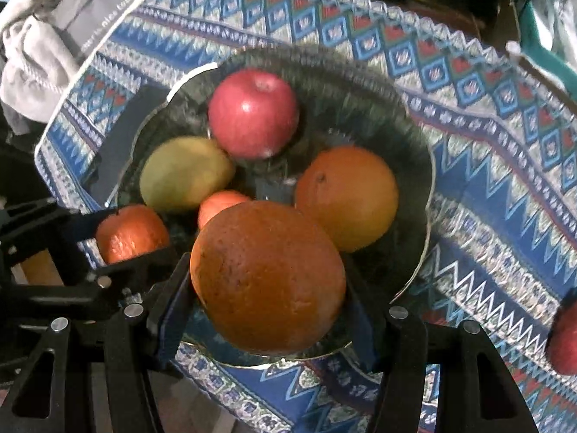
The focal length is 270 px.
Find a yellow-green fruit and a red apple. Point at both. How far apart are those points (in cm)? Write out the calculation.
Yellow-green fruit: pixel (184, 171), depth ≈ 19.3 cm
Red apple: pixel (253, 107), depth ≈ 17.8 cm
Gap across the image ≈ 6.8 cm
Depth gap = 19.3 - 17.8 = 1.5 cm
Straight-line distance = √(gap across the image² + depth gap²) = √(6.8² + 1.5²) = 7.0 cm
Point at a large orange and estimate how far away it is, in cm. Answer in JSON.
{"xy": [268, 276], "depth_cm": 7.5}
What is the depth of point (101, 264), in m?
0.240
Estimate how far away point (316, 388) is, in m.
0.154
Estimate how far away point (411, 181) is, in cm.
14.4
